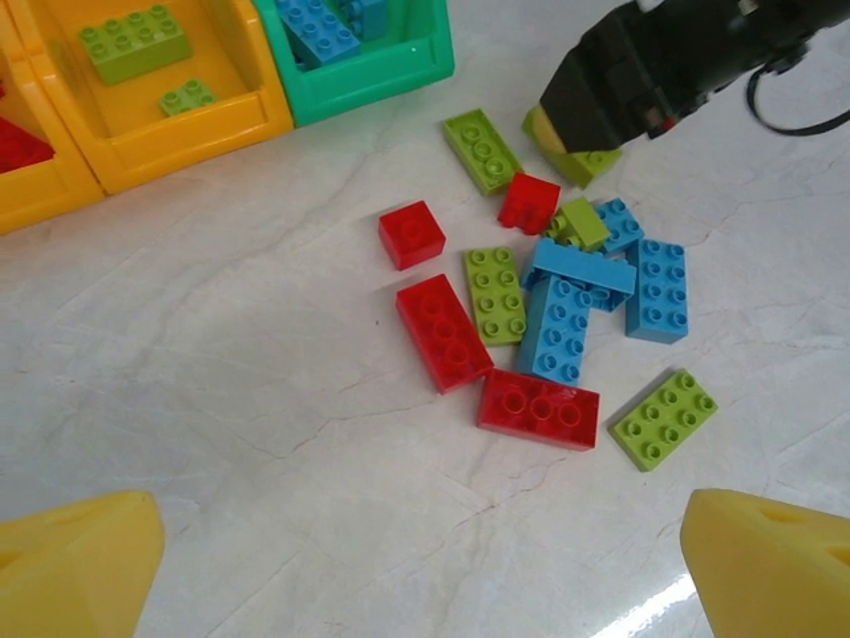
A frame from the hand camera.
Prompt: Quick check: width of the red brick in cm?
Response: 3.4 cm

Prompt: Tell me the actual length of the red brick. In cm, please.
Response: 6.7 cm

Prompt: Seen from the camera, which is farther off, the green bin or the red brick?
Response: the green bin

